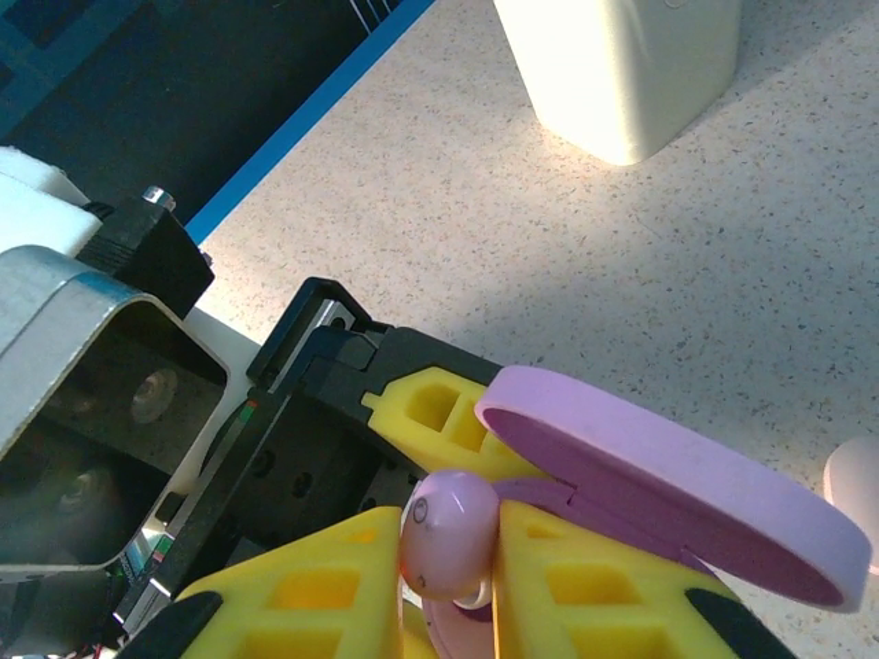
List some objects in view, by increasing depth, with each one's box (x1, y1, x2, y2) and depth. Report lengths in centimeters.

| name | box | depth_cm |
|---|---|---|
| purple plastic lid | [477, 367, 871, 611] | 10.0 |
| white plastic container | [494, 0, 742, 165] | 33.0 |

